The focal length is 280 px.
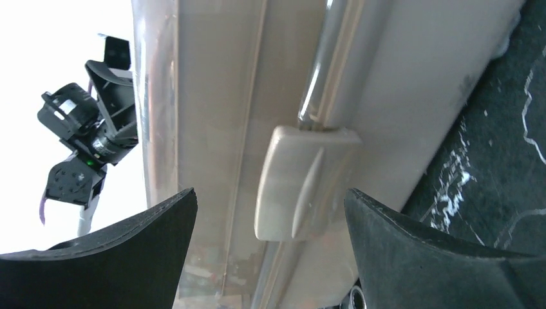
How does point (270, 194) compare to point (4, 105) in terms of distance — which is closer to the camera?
point (270, 194)

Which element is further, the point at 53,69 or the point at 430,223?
the point at 53,69

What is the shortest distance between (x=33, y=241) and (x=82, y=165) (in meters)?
0.538

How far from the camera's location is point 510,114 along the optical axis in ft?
0.538

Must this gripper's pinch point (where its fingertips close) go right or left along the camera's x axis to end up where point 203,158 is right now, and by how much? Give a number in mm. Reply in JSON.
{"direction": "left", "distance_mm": 37}

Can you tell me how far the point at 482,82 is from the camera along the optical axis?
18.2 cm

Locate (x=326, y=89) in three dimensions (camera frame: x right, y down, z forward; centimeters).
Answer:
(2.9, -3.7, 15.5)

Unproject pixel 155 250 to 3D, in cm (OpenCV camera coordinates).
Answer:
(-4.1, 3.2, 9.5)

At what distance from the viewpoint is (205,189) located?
7.63 inches

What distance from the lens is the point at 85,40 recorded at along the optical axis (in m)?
0.626

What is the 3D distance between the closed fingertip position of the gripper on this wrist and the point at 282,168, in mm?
22

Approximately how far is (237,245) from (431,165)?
169 millimetres

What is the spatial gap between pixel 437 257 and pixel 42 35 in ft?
2.705

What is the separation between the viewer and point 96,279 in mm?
64

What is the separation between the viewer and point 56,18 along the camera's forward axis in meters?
0.604

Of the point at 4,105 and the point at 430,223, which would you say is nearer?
the point at 430,223

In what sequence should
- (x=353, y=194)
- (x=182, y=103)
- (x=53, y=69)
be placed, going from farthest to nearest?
(x=53, y=69) → (x=182, y=103) → (x=353, y=194)

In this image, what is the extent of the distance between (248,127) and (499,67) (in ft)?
0.526

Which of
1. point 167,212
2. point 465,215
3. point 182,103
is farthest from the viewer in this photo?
point 465,215

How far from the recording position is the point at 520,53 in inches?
6.32

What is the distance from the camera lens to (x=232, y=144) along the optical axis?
17.4cm

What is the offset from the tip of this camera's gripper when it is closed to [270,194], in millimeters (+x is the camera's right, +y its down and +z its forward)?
(6, 5, 24)

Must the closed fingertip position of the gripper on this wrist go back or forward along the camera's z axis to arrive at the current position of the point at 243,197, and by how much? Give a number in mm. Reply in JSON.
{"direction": "forward", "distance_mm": 51}

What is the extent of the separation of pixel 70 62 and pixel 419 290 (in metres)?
0.794

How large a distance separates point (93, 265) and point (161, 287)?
0.045 metres

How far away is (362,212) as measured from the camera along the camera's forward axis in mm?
118

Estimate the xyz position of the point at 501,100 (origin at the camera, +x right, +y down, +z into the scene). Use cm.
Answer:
(14.0, -3.5, 16.9)
